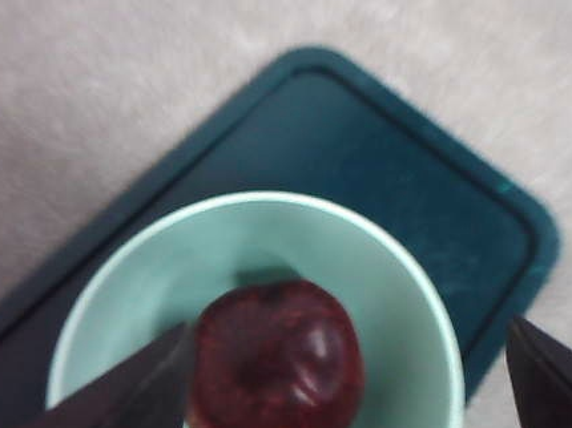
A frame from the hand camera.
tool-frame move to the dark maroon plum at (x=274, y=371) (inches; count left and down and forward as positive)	[1.0, 1.7, 1.8]
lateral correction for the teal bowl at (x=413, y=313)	right
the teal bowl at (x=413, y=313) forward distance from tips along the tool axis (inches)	3.0
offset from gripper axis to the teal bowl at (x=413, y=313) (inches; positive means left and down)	[-0.8, 1.6]
